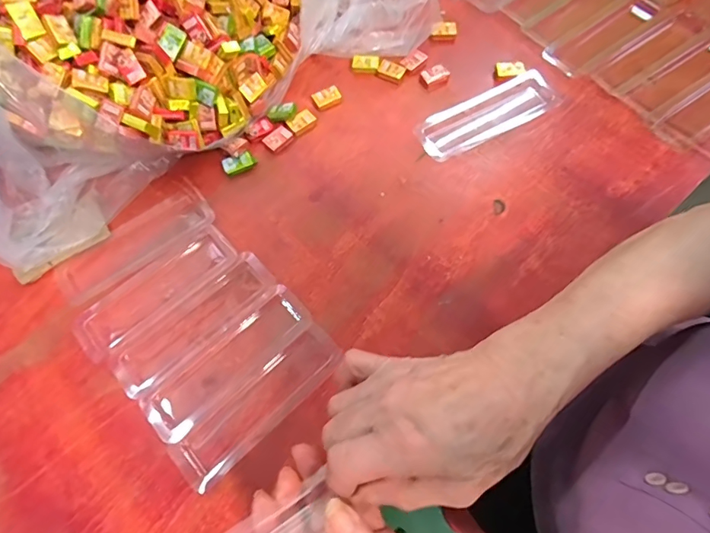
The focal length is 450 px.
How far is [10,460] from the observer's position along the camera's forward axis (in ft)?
1.08

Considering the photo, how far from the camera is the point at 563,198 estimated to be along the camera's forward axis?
1.291 feet

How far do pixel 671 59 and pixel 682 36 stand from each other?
0.106 ft

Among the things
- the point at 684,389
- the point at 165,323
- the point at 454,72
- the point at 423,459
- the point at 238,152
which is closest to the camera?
the point at 423,459

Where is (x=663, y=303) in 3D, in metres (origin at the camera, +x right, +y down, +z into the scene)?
(0.181, 0.022, 0.270)

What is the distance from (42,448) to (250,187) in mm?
263

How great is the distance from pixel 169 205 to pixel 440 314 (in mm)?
258

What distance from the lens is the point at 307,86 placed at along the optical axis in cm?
46.4

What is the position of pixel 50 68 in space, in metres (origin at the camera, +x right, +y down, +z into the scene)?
(-0.236, -0.153, 0.342)

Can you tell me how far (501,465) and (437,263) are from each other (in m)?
0.18

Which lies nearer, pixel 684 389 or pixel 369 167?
pixel 684 389

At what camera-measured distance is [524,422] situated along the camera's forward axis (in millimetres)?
234

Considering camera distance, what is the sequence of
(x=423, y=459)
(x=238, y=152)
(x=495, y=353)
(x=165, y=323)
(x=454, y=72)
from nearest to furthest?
(x=423, y=459) → (x=495, y=353) → (x=165, y=323) → (x=238, y=152) → (x=454, y=72)

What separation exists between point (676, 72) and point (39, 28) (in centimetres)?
56.3

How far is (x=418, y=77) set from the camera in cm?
44.7

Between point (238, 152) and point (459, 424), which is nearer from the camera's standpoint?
point (459, 424)

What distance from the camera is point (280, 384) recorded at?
344 millimetres

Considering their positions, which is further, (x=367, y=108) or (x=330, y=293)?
(x=367, y=108)

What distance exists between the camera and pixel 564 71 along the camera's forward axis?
1.465ft

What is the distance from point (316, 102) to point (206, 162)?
0.12 metres

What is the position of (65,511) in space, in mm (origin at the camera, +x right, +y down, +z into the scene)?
(-207, 175, 316)

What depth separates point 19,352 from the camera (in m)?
0.36

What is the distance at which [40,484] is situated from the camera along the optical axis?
1.062 ft
